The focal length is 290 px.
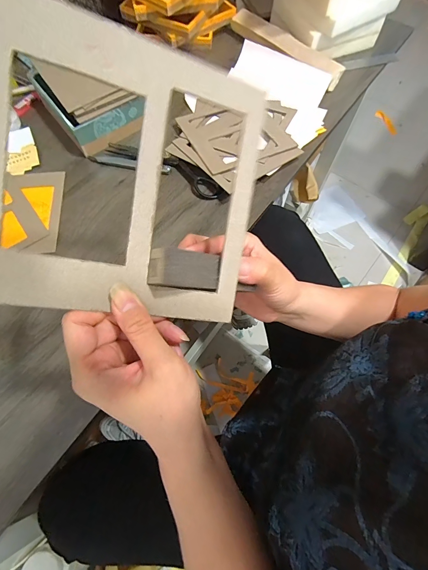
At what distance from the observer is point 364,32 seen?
0.66 metres

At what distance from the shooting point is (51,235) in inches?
18.94

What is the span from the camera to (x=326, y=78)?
0.62 metres

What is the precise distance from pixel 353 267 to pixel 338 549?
48.74 inches

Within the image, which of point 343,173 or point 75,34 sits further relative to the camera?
point 343,173

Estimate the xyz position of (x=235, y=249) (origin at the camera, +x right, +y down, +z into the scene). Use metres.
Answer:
(0.016, -0.026, 0.224)

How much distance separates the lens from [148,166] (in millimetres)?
195

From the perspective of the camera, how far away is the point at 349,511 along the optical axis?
0.19 metres

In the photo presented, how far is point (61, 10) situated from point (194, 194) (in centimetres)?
35.9

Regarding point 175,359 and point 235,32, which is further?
point 235,32

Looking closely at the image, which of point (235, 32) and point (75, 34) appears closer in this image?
point (75, 34)

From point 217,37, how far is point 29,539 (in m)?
1.11

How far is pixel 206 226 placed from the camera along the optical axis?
50.1 centimetres

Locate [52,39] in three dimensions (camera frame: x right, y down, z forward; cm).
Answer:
(-8.9, -13.4, 16.8)

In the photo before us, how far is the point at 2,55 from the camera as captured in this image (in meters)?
0.16

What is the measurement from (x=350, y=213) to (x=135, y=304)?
1422 mm

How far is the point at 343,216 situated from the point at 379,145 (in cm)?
55.9

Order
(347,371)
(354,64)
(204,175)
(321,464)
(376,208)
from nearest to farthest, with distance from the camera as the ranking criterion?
(321,464) → (347,371) → (204,175) → (354,64) → (376,208)

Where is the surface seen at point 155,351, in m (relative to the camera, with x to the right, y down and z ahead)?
(-0.037, 0.043, 0.182)

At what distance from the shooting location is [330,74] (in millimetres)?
612

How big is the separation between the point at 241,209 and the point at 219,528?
0.25 meters

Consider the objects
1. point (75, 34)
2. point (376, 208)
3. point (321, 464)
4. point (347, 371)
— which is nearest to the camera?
point (75, 34)

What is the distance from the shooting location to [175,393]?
18.1cm
